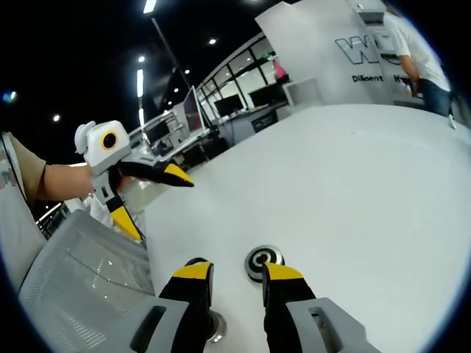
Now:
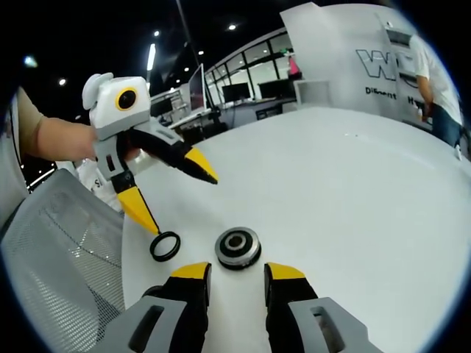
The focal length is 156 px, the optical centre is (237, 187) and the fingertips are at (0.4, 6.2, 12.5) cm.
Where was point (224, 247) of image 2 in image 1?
[253, 264]
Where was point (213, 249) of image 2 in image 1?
[242, 267]
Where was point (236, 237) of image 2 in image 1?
[262, 255]
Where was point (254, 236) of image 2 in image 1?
[277, 252]
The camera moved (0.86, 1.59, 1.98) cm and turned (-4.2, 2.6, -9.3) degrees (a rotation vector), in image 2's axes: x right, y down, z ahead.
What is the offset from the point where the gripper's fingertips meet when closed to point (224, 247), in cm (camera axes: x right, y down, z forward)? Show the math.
Same point in image 1: (253, 264)
Lens distortion: small
With the camera's turn undone = (253, 264) rotated by (4.2, -2.6, 9.3) degrees = (234, 251)
Disparity in x = 234 - 224 = 10 px
Pixels from centre = 234 - 237 = -3 px
Depth = (focal length * move right - pixels from centre * move ahead) / disparity = (156 * 0.86 - (-3) * 1.98) / 10 = (134.16 - (-5.94)) / 10 = 140.1 / 10 = 14.0 cm
Right of the camera ~ -1.2 cm
Down from the camera ~ 5.7 cm
From the fingertips = (right, down, depth) - fingertips = (-1.2, 5.7, 14.0) - (0.4, 6.2, 12.5) = (-1.6, -0.5, 1.5) cm
Is that point where the fingertips would close? maybe
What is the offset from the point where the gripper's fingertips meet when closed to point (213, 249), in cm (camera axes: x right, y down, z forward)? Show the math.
Same point in image 1: (242, 267)
Lens distortion: small
With the camera's turn undone = (242, 267) rotated by (4.2, -2.6, 9.3) degrees = (223, 252)
Disparity in x = 223 - 213 = 10 px
Pixels from centre = 223 - 237 = -14 px
Depth = (focal length * move right - pixels from centre * move ahead) / disparity = (156 * 0.86 - (-14) * 1.98) / 10 = (134.16 - (-27.72)) / 10 = 161.88 / 10 = 16.2 cm
Right of the camera ~ -2.7 cm
Down from the camera ~ 6.9 cm
From the fingertips = (right, down, depth) - fingertips = (-2.7, 6.9, 16.2) - (0.4, 6.2, 12.5) = (-3.1, 0.7, 3.7) cm
Is that point where the fingertips would close? no
